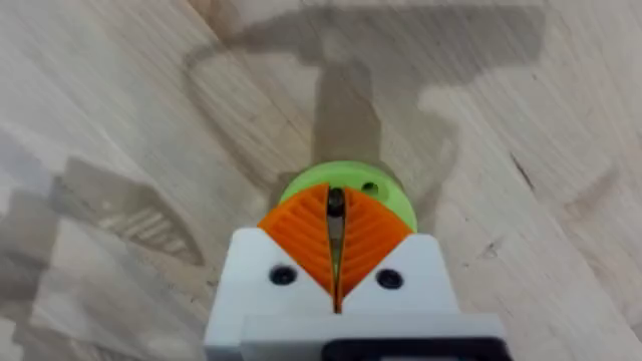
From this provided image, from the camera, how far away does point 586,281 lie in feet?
0.83

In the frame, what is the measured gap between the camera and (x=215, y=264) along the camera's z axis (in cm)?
25.1

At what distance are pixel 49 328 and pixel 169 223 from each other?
0.14 m

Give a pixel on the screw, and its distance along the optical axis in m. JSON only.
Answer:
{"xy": [336, 204], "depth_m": 0.189}

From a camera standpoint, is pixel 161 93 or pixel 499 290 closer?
pixel 161 93

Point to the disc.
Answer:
[386,196]

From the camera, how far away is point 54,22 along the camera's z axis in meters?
0.20

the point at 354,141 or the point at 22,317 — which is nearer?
the point at 354,141

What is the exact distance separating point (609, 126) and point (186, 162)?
0.26 metres

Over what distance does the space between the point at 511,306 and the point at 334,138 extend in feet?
0.58

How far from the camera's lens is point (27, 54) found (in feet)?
0.67

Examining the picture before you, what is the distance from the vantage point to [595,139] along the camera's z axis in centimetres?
21.9

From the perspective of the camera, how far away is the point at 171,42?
0.20 m

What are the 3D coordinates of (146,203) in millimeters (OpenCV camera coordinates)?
(-115, 18, 236)

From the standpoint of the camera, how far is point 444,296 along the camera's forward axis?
12.4 cm

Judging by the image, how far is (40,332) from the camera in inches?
10.74

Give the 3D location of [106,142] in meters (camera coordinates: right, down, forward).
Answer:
(-0.132, -0.020, 0.222)

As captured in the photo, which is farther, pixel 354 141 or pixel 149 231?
pixel 149 231

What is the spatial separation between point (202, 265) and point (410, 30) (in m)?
0.20
